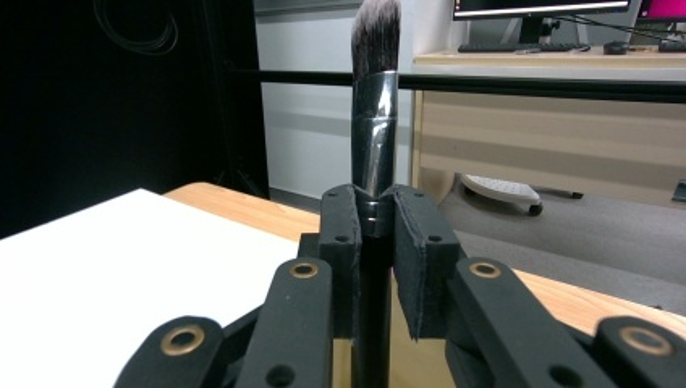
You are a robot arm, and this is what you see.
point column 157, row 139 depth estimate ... 1399 millimetres.
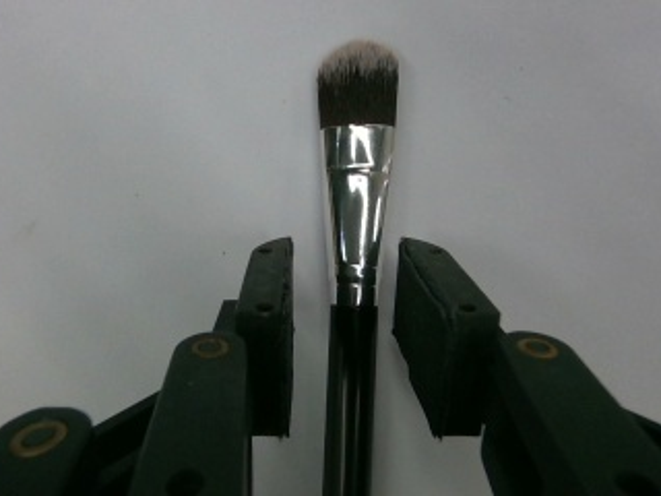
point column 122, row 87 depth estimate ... 120 millimetres.
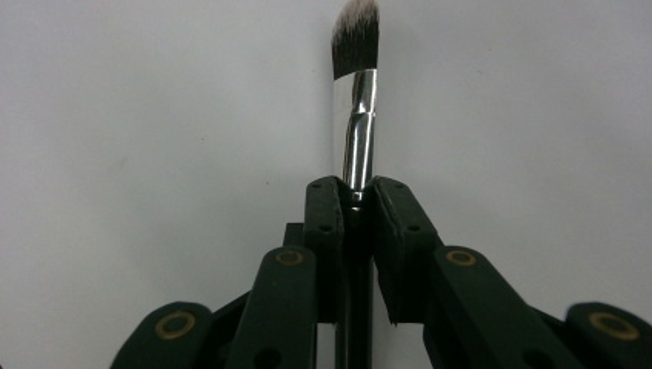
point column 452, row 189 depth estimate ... 118 millimetres.
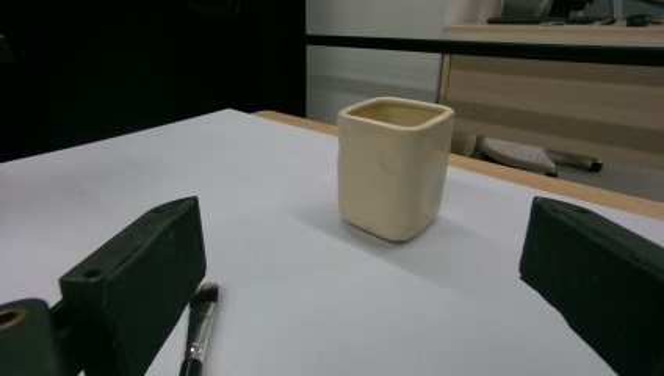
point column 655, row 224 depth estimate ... 325 millimetres.
